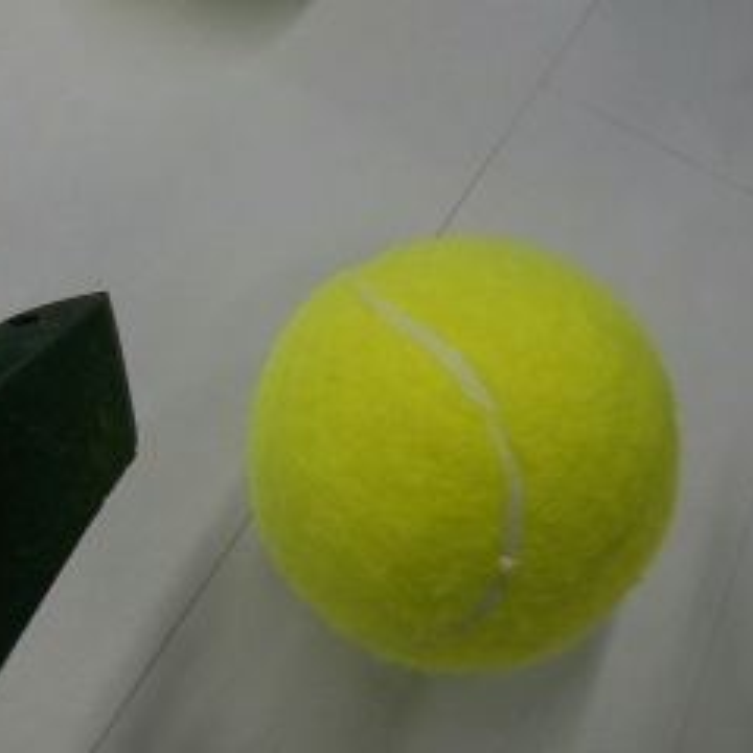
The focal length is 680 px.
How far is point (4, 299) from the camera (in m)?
0.143
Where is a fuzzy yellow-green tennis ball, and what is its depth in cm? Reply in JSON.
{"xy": [462, 453], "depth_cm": 7.8}
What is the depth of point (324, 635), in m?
0.125
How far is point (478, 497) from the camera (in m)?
0.078
